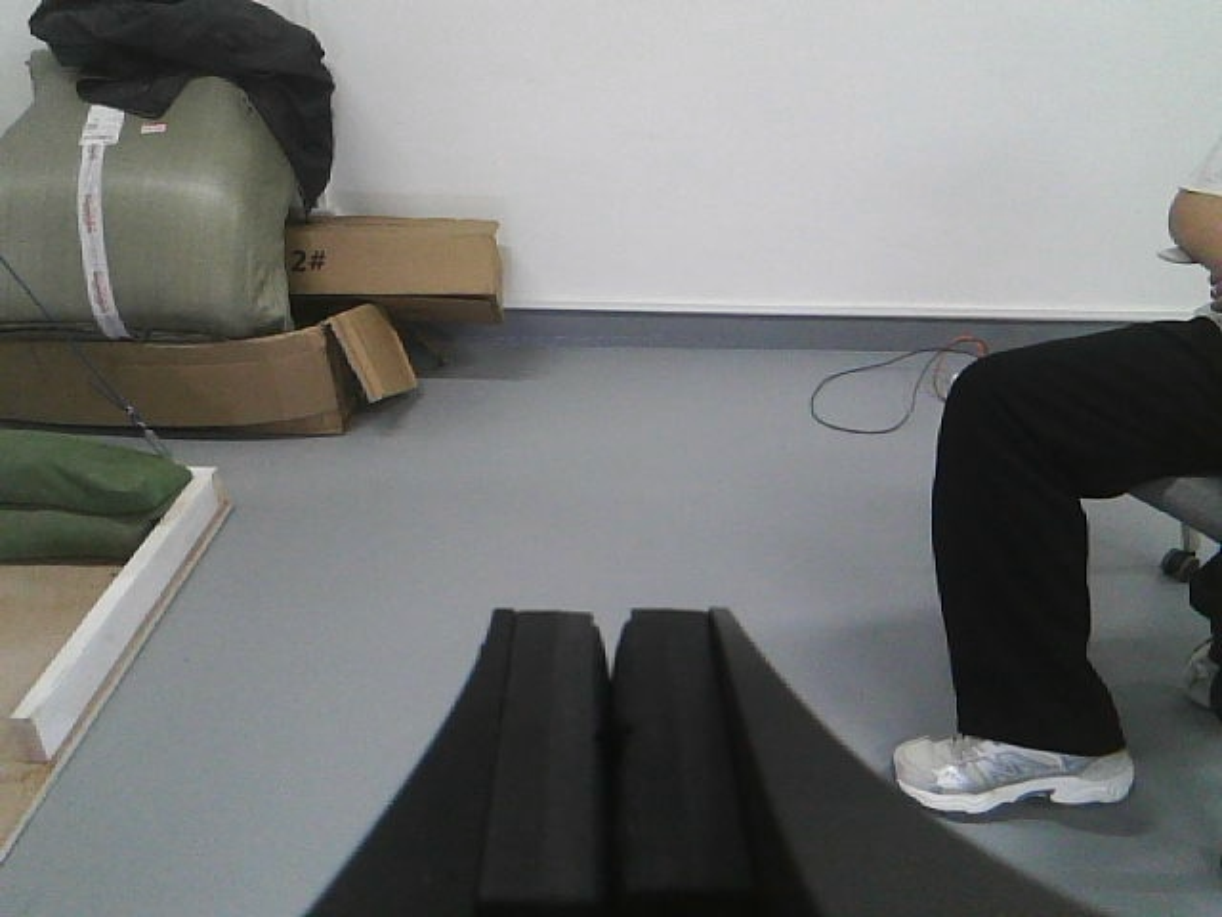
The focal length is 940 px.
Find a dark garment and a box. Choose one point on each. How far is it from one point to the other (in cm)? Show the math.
Dark garment: at (1054, 425), depth: about 114.5 cm
Box: at (426, 268), depth: about 219.3 cm
Difference across the image: about 102.6 cm
Depth difference = 219.3 - 114.5 = 104.8 cm
Straight-line distance = sqrt(difference across the image^2 + depth difference^2) = sqrt(102.6^2 + 104.8^2) = 146.7 cm
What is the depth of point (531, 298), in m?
2.536
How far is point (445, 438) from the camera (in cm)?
210.3
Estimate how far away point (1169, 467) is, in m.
1.145
